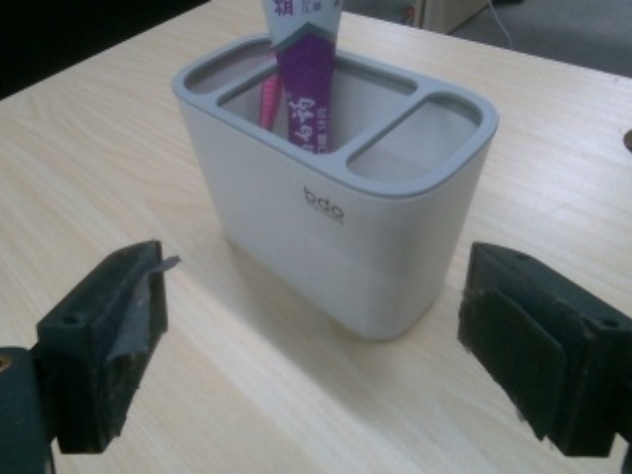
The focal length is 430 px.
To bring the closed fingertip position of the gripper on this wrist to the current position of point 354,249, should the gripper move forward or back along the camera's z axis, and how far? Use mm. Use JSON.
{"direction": "forward", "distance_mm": 69}

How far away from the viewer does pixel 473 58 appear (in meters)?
0.436

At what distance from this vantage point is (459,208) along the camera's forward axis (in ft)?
0.617

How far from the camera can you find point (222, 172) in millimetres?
223

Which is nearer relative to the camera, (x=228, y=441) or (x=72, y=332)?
(x=72, y=332)

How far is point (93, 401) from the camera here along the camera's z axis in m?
0.063

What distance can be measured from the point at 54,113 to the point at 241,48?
28.7cm

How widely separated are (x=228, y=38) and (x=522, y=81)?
320 mm

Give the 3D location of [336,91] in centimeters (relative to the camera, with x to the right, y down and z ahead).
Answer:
(1.1, -7.8, 23.2)

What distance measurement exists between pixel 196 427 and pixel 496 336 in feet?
0.564

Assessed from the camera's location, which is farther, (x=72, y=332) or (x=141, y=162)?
(x=141, y=162)

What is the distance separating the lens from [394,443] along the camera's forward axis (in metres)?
0.205

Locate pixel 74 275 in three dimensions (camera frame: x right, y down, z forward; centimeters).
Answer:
(-16.4, 2.6, 27.6)

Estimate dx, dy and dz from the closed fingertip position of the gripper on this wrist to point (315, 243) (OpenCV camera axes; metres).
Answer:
(0.002, -0.003, 0.086)

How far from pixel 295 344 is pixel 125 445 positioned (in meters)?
0.100

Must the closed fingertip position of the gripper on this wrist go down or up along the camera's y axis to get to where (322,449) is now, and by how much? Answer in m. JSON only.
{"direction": "down", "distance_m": 0.094}

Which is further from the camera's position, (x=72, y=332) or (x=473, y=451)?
(x=473, y=451)

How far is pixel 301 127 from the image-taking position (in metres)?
0.219

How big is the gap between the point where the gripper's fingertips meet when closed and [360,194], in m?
0.048

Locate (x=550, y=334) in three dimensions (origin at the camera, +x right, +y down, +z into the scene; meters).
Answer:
(0.039, 0.016, 0.076)

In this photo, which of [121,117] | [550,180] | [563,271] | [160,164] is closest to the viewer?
[563,271]

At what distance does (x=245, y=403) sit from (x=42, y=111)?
15.08 inches

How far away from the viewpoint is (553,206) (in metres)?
0.303

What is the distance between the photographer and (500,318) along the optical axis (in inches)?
3.45

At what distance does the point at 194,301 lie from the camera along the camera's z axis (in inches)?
10.24

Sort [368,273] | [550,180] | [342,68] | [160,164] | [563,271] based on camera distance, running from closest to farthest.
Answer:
[368,273], [342,68], [563,271], [550,180], [160,164]

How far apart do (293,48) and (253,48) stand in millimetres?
58
